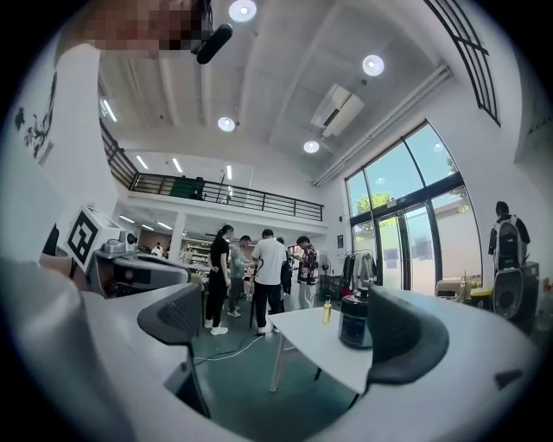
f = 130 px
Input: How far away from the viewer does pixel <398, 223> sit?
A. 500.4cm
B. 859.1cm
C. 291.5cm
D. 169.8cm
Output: C. 291.5cm
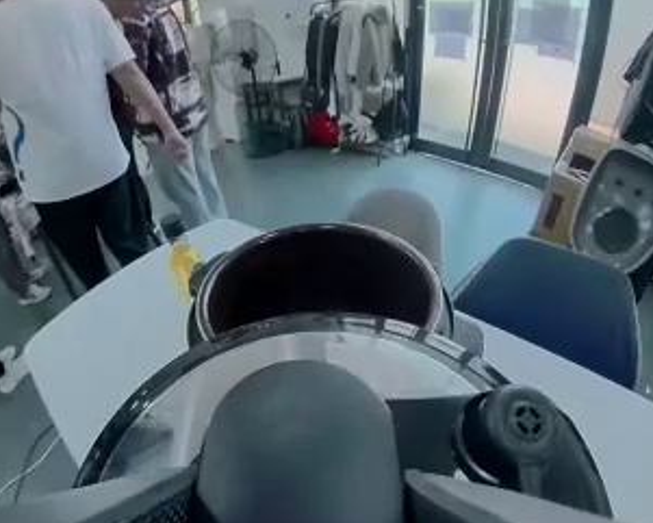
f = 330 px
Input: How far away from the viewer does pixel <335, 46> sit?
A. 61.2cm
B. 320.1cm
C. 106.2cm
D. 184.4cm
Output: B. 320.1cm
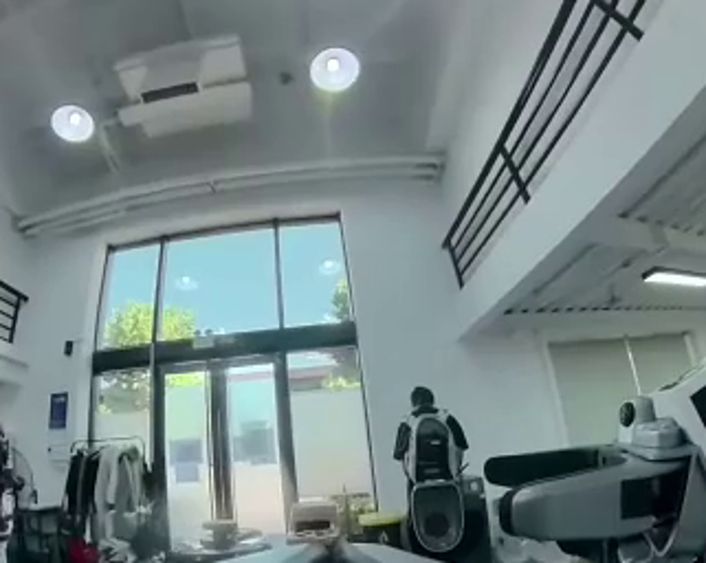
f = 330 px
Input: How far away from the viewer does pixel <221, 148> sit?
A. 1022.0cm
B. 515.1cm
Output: B. 515.1cm
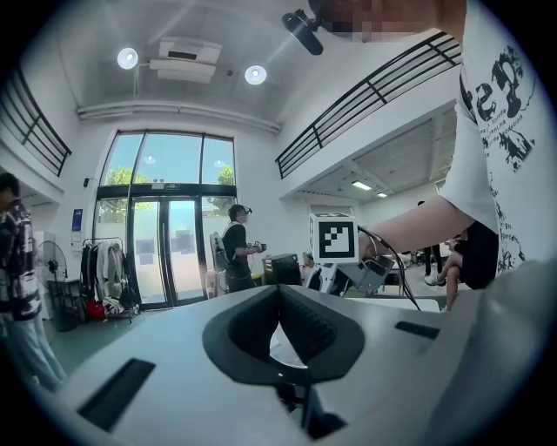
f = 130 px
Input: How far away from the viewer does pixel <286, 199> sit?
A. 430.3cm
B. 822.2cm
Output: A. 430.3cm
